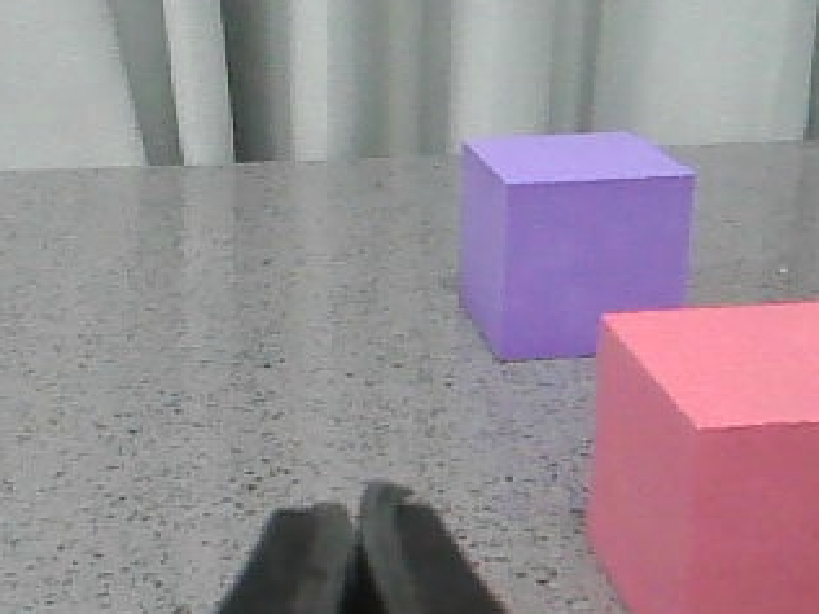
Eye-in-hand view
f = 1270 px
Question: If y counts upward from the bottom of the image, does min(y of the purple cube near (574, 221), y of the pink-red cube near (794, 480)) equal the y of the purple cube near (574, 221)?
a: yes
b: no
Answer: b: no

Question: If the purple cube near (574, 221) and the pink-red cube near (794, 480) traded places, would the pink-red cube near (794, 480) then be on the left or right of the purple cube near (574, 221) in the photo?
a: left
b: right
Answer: a: left

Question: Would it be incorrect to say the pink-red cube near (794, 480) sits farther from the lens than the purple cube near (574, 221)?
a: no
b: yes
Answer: b: yes

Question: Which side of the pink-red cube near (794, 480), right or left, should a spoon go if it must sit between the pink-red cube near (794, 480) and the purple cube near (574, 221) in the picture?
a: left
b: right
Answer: a: left

